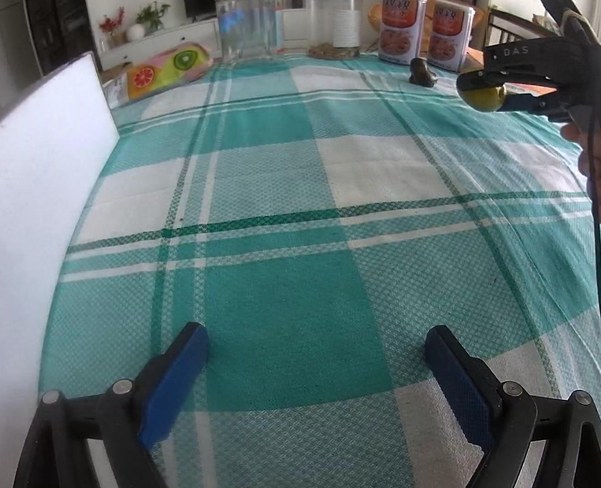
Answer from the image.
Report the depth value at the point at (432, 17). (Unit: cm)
30.8 centimetres

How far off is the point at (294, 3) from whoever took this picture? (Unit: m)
1.862 metres

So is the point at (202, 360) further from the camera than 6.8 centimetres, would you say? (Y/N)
Y

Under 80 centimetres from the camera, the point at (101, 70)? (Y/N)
N

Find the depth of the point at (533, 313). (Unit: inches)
4.3 inches

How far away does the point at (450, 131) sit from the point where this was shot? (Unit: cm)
21.5 centimetres

